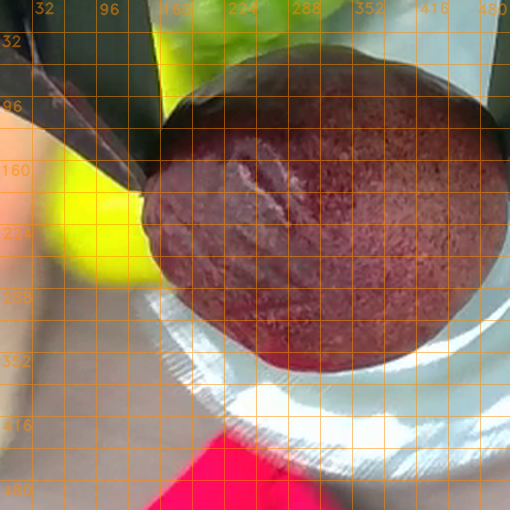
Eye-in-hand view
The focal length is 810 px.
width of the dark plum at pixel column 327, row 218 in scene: 0.055 meters
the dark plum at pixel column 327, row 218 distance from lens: 0.116 meters
